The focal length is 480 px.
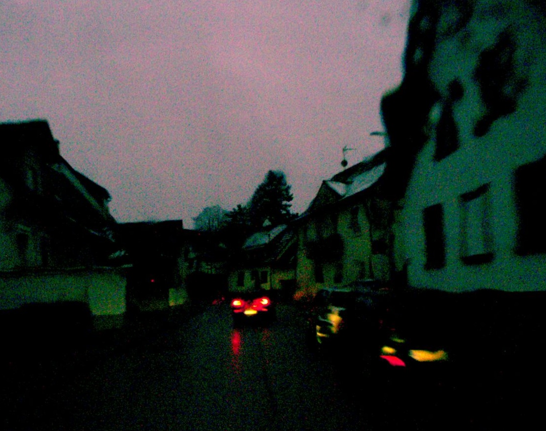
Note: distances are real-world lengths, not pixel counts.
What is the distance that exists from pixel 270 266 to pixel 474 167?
43665 millimetres

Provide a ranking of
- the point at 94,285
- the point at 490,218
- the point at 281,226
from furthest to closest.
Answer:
the point at 281,226 → the point at 94,285 → the point at 490,218

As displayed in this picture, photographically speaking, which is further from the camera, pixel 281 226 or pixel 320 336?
pixel 281 226

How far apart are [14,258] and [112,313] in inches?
153

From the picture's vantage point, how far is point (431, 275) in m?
13.9

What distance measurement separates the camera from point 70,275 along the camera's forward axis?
14.8 meters

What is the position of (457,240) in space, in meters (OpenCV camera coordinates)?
(4.45, 0.67, 12.27)

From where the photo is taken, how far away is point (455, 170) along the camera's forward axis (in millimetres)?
12476

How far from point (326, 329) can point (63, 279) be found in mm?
8692

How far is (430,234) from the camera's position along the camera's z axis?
14078 millimetres

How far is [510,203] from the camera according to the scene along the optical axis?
10.0 m

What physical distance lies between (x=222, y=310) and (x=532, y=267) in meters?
12.8

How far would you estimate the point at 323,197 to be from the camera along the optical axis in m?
37.1

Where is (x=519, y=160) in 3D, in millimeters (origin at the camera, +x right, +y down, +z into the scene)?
(4607, -961, 9874)

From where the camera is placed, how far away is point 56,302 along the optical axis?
1474cm

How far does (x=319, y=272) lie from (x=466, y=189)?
1029 inches

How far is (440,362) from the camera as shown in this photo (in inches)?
287

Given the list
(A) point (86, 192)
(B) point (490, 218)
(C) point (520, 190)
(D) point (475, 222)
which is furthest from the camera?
(A) point (86, 192)

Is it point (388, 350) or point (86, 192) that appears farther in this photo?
point (86, 192)

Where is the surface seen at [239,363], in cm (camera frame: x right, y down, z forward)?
(-71, 297, 938)

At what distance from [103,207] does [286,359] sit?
2729cm

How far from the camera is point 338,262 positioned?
113ft

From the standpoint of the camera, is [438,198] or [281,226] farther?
[281,226]
